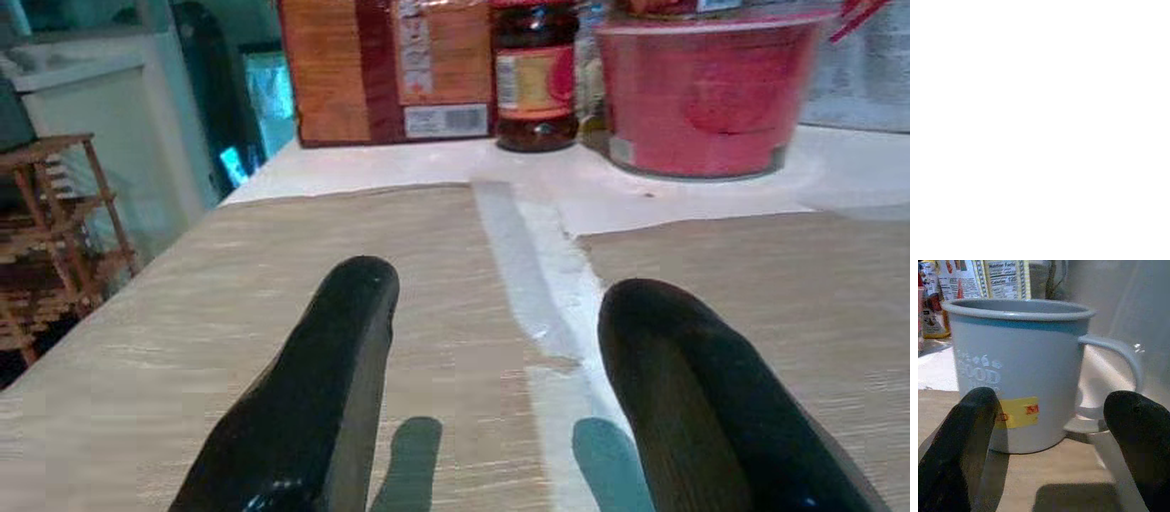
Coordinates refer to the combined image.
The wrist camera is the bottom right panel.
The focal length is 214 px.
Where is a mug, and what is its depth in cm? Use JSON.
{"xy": [1020, 370], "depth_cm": 9.6}
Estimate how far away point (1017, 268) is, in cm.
26.2
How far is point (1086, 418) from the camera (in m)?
0.15
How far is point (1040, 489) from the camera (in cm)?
10.4
